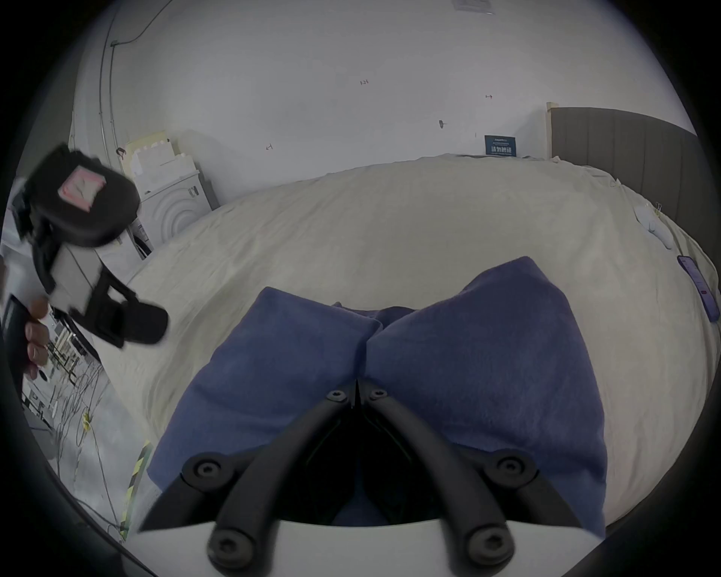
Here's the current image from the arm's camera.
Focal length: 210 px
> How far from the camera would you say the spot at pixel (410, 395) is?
102mm
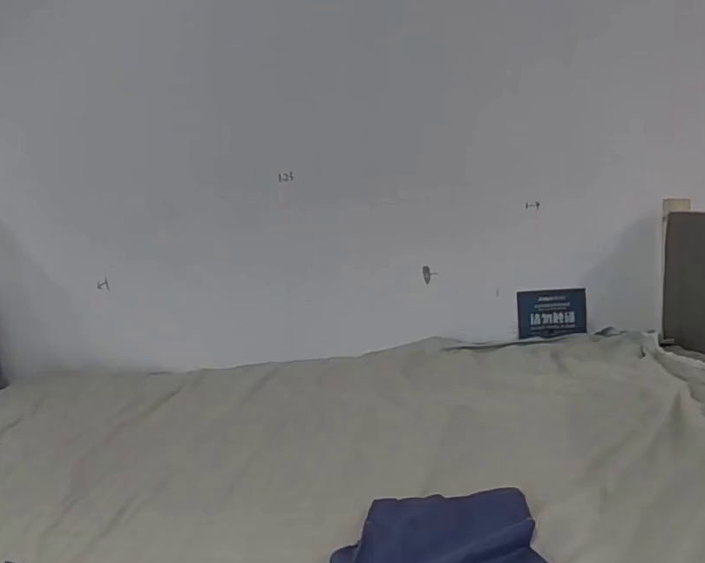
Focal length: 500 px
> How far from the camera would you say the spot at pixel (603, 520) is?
400mm
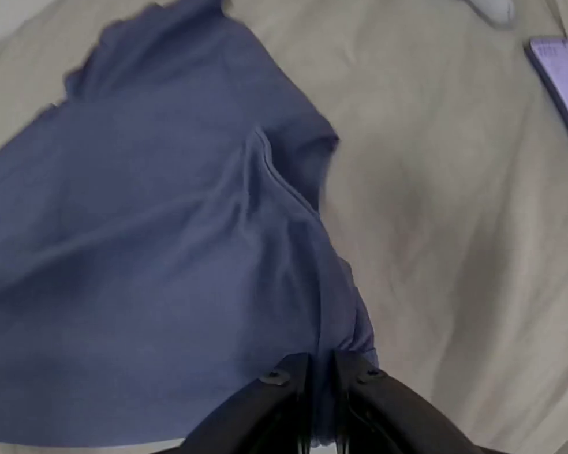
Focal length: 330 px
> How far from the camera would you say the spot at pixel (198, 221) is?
188mm
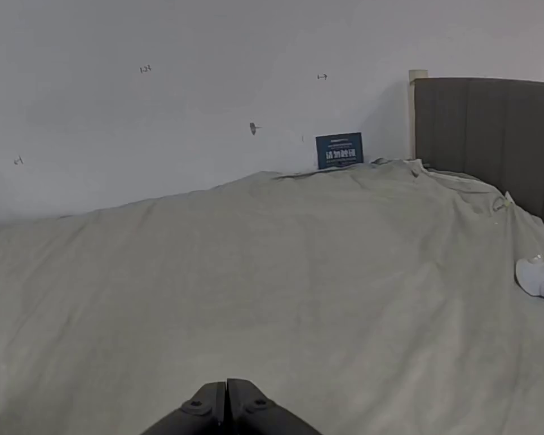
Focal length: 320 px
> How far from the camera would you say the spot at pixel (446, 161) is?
872mm
